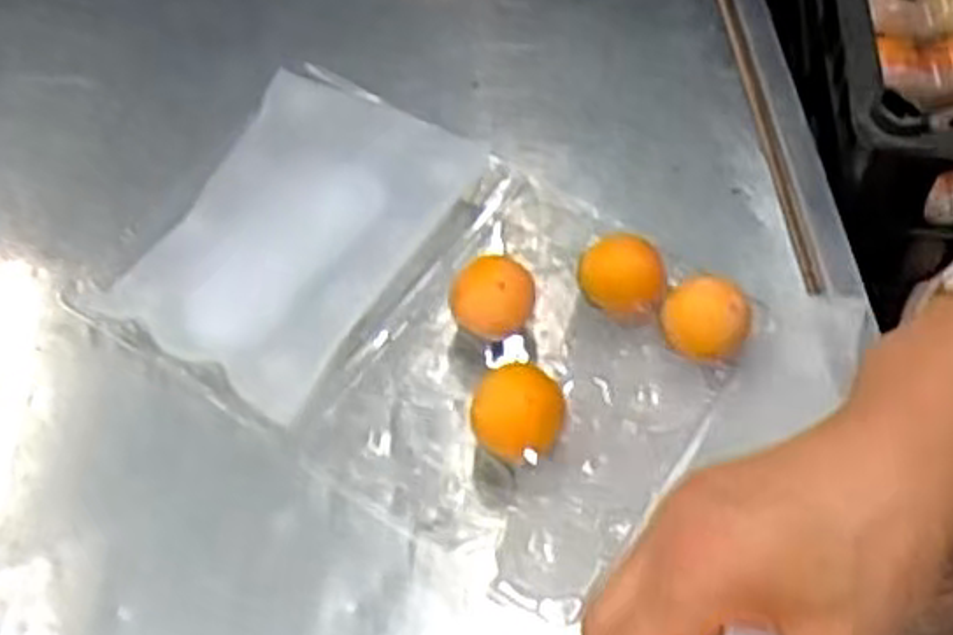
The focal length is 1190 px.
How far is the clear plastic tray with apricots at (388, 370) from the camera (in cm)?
58.2
